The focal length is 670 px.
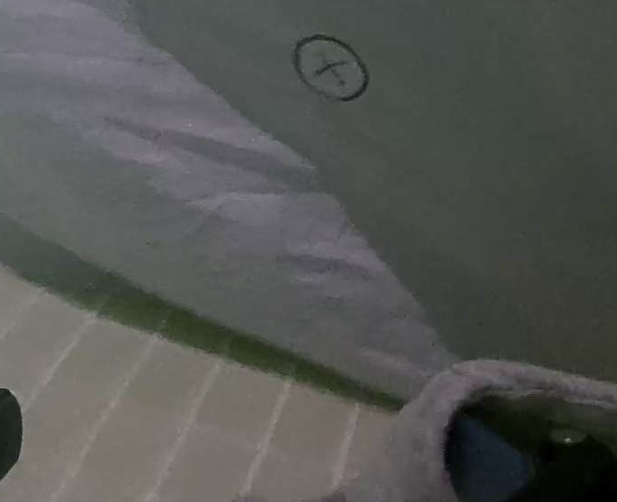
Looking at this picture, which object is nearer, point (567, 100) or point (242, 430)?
point (567, 100)

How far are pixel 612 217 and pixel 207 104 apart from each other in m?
0.168

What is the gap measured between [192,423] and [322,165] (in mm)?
137

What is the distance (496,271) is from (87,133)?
18.9 centimetres

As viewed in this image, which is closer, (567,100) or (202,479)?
(567,100)

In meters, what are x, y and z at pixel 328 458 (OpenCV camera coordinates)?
(0.011, 0.097, 0.303)

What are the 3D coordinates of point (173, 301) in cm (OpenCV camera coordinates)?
(-7.0, 2.7, 34.1)

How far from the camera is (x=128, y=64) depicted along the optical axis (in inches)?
10.33

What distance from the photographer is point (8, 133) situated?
0.295 m

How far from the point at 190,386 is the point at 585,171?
0.686 feet

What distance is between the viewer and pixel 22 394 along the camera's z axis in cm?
29.9

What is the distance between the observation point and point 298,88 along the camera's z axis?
0.252 m

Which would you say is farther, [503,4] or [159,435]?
[159,435]

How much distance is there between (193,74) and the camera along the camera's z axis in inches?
10.26

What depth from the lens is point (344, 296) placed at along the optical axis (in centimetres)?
30.9

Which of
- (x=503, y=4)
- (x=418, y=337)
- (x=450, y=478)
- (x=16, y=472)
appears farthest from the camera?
(x=418, y=337)

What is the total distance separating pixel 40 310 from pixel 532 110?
270 millimetres

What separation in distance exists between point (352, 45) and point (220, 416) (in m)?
0.183

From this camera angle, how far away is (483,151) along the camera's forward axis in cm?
24.1

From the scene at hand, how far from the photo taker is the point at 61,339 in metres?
0.331

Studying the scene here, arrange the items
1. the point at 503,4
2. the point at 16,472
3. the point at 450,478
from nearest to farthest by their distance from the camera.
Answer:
the point at 450,478 → the point at 503,4 → the point at 16,472

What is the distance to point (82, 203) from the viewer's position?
0.310 meters

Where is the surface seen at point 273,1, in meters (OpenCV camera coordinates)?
(-0.011, -0.090, 0.229)
